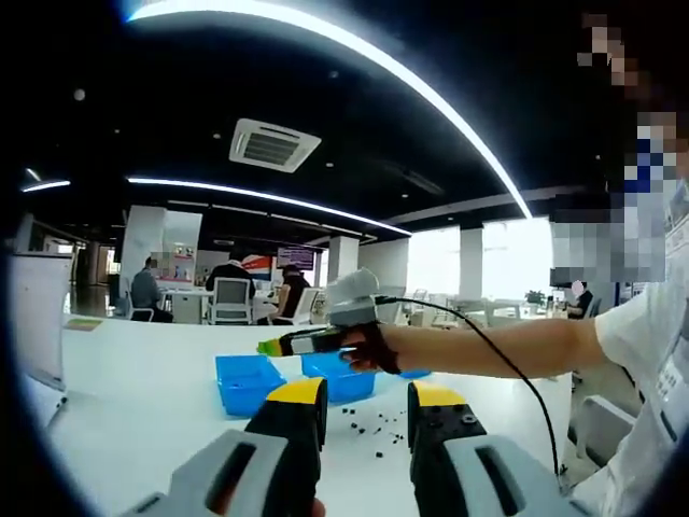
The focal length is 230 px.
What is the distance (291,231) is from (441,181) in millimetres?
3519

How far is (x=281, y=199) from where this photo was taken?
3817 millimetres

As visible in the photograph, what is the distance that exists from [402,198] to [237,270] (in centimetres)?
309.1

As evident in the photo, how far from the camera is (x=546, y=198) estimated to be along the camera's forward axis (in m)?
2.82

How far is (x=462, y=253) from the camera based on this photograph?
455.3 centimetres

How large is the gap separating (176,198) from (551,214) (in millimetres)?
7652

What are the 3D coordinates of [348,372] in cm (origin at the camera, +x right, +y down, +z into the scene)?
(-3.0, 23.3, 53.4)

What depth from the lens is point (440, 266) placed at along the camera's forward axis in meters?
4.79

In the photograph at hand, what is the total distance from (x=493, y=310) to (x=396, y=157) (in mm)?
2229

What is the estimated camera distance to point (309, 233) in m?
5.24

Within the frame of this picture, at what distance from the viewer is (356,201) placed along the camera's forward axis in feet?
14.02

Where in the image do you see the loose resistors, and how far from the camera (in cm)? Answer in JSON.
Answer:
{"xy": [379, 429], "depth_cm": 30.3}

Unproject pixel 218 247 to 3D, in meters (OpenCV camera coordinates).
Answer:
(-3.365, -0.739, 4.592)

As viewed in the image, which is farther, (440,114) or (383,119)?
(383,119)

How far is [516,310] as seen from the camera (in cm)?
167.1

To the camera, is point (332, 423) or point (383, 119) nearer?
point (332, 423)

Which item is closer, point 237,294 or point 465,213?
point 237,294

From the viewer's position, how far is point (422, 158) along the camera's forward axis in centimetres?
268.4
